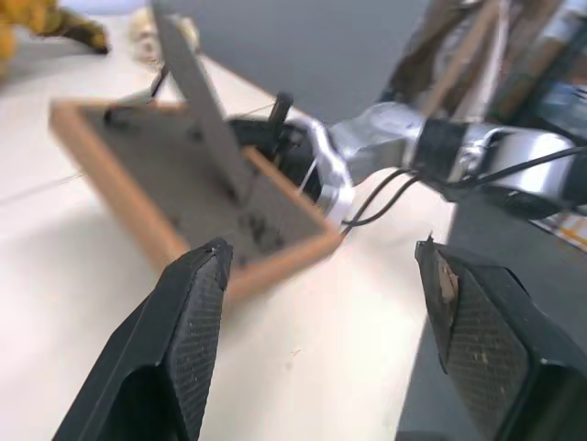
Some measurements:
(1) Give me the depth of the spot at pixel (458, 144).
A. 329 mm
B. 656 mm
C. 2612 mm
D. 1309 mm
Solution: A
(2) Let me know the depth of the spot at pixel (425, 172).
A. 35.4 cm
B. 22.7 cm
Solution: A
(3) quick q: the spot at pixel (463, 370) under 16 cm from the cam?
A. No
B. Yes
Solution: B
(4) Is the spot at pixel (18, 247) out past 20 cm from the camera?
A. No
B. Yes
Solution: B
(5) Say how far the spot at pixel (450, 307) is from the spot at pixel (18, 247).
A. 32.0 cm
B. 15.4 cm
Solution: A
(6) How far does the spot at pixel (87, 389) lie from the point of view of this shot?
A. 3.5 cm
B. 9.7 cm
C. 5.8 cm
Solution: C
